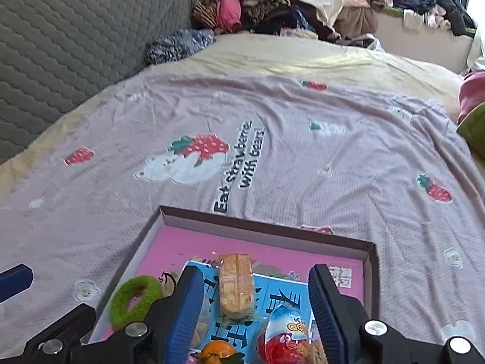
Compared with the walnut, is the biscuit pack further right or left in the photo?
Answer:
left
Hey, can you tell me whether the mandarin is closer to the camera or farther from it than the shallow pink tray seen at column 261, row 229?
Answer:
closer
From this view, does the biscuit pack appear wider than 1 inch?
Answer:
yep
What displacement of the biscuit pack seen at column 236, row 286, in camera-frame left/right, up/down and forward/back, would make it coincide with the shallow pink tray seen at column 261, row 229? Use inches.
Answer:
1.1 to the right; 2.2 up; 2.9 forward
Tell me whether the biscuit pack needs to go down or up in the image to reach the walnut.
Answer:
down
